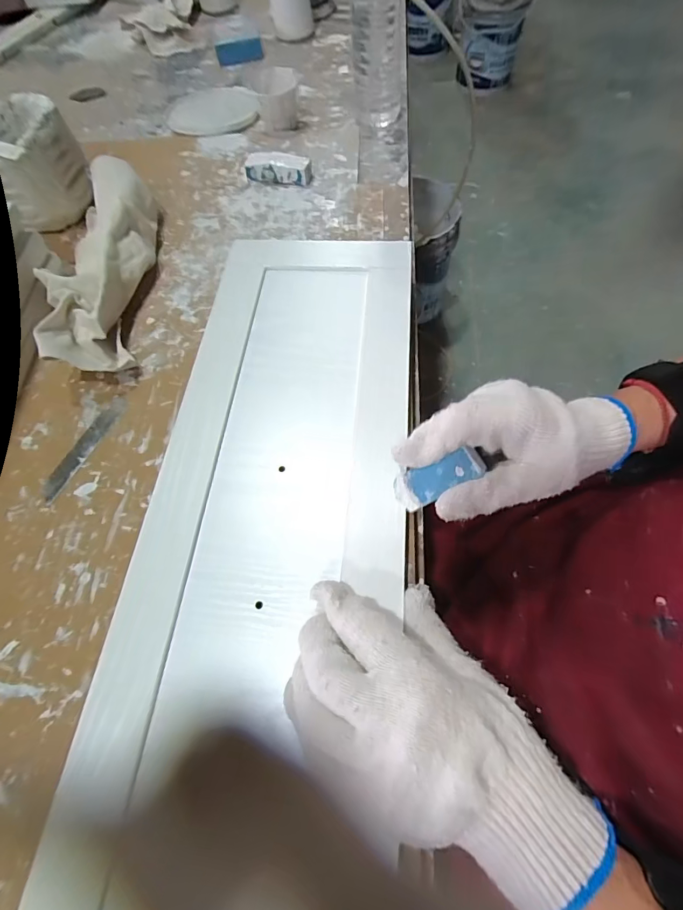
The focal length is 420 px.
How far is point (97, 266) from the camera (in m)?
0.367
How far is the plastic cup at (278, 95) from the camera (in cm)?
52.1
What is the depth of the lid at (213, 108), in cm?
56.5
